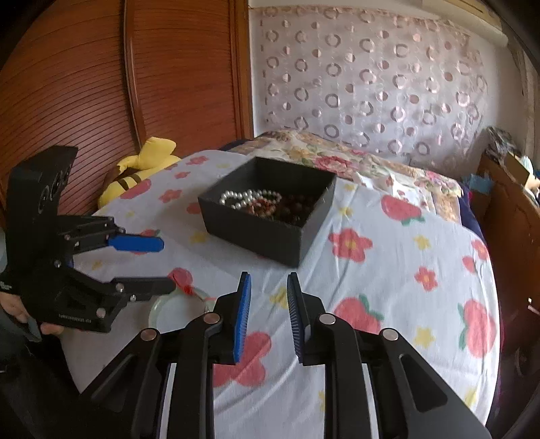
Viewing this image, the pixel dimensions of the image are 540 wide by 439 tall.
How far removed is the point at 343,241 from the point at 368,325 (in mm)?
110

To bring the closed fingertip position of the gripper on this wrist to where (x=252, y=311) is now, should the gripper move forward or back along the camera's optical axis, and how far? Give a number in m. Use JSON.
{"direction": "forward", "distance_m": 0.052}

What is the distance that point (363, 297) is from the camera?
18.4cm

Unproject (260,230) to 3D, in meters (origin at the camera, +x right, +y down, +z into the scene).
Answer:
(-0.008, 0.003, 0.204)

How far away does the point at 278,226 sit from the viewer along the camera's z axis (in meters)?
0.187

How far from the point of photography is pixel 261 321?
172 mm

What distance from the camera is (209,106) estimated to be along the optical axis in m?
1.020

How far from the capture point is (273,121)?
2120mm

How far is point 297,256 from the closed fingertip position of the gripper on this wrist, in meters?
0.076

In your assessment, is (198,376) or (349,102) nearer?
(198,376)

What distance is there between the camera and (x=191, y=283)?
0.669ft

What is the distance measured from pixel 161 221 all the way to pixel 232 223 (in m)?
0.141

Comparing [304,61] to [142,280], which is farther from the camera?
[304,61]

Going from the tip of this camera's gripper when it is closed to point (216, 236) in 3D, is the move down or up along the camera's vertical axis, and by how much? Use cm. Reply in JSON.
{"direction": "up", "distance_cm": 2.5}

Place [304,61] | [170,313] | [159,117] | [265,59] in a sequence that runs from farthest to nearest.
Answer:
[265,59] → [304,61] → [159,117] → [170,313]

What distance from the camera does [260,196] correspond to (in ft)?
1.004

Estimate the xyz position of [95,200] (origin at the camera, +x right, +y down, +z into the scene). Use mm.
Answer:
(-748, -116, 656)

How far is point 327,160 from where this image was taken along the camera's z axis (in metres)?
1.083

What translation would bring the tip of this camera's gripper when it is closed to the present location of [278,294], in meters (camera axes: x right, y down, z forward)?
(0.008, 0.028, 0.064)

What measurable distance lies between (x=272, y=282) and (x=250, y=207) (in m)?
0.113

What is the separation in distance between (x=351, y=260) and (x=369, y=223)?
80 millimetres

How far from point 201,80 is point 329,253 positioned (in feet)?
3.757

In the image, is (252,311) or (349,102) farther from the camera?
(349,102)

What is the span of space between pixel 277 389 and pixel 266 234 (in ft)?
0.464

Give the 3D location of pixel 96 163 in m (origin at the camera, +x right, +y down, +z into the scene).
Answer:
(-0.714, -0.267, 0.607)

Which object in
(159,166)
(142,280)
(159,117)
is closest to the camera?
(142,280)

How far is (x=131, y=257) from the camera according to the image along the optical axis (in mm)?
232
